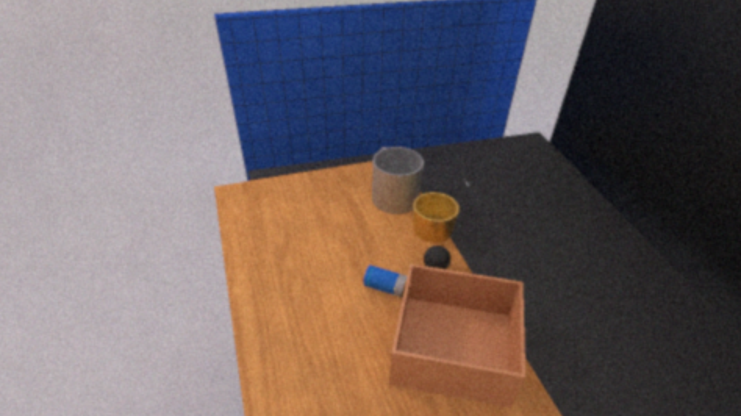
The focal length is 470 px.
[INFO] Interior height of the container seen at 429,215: 43 mm
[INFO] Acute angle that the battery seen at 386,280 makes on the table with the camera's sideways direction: 22°
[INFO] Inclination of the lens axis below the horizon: 39°
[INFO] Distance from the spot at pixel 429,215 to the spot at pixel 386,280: 193 mm
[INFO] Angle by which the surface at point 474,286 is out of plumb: 0°
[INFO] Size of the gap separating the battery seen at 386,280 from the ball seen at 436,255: 39 mm
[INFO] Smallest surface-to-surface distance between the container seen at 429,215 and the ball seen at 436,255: 34 mm
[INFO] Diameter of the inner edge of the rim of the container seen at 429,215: 68 mm
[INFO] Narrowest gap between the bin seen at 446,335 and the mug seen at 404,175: 191 mm
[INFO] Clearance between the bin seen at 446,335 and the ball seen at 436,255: 48 mm
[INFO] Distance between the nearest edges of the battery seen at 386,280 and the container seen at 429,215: 104 mm
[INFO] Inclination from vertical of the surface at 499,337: 87°
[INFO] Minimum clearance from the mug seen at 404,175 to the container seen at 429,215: 22 mm
